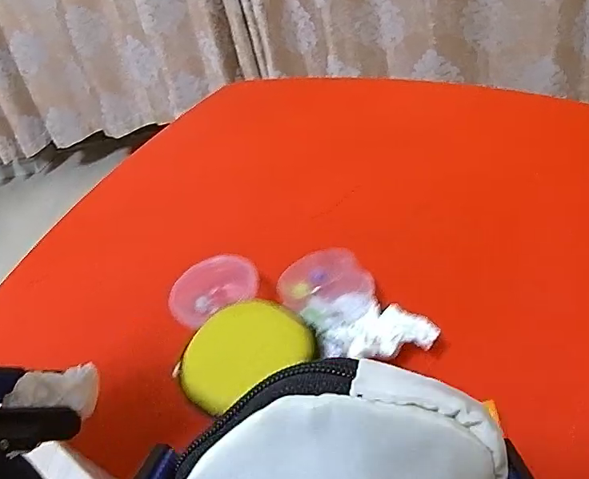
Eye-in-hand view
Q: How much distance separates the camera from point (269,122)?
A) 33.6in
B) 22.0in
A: B)
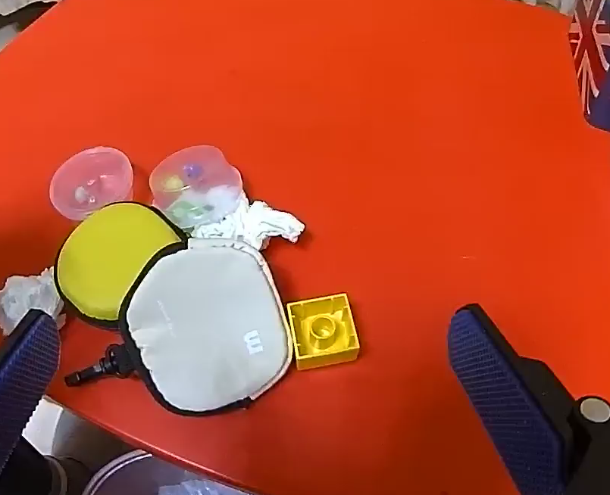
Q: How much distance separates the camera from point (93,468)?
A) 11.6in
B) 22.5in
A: B)
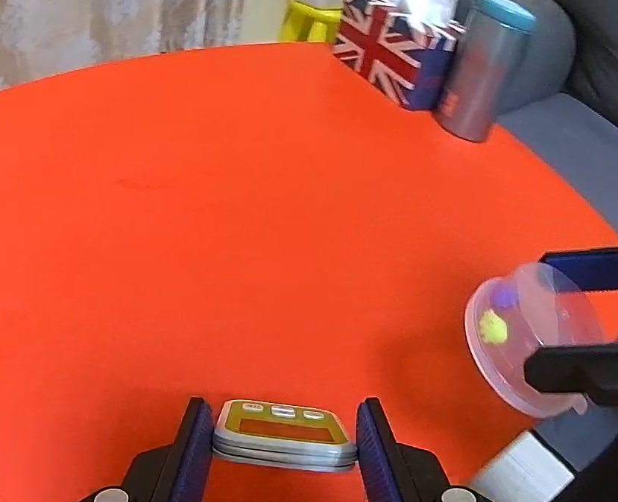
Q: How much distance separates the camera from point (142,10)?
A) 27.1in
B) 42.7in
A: B)
